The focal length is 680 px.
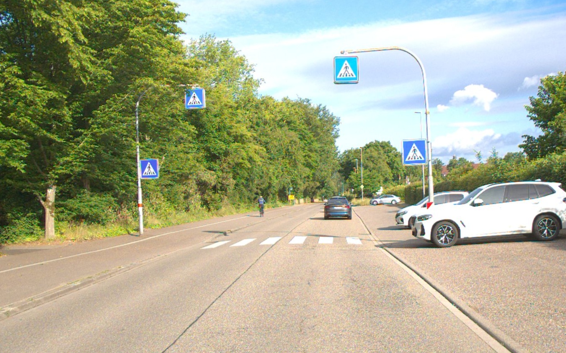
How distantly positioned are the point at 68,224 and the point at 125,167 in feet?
25.5

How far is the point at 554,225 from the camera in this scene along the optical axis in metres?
19.0

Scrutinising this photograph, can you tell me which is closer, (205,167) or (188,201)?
(188,201)

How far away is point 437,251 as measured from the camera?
18.3 m

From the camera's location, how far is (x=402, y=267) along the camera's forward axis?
1512 cm

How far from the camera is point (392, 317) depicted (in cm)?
887

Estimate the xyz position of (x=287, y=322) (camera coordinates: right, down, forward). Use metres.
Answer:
(0.05, 1.78, 8.58)

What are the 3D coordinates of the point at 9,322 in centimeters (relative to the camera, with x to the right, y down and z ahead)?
(-411, 210, 1030)

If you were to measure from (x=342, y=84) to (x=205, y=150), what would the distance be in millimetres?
34107

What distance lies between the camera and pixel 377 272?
1427cm

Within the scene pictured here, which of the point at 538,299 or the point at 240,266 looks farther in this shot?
the point at 240,266

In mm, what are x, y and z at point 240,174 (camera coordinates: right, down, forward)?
(-4293, -224, 68738)

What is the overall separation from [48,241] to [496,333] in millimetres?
21406

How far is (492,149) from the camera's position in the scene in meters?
38.5

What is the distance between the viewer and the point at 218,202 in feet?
187

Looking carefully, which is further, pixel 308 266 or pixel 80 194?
pixel 80 194

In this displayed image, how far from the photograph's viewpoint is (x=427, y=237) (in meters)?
19.2

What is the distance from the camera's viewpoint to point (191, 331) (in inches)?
326

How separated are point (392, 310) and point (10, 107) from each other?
16.7m

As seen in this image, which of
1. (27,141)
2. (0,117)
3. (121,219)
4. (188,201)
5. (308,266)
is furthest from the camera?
(188,201)

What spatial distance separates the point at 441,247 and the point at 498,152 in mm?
21202

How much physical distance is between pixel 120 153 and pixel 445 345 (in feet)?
97.3

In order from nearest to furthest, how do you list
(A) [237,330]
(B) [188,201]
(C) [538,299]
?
(A) [237,330], (C) [538,299], (B) [188,201]
